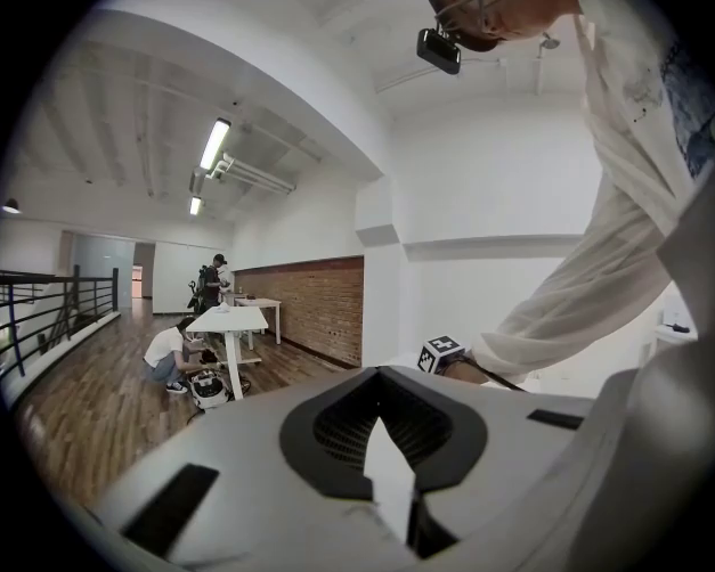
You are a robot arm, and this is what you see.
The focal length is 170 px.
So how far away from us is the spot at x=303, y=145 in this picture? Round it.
7 ft from the camera.
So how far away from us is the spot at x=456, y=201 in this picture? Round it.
4 ft from the camera.
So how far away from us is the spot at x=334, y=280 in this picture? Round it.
7 ft from the camera.
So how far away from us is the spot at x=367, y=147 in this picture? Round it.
4 ft from the camera.
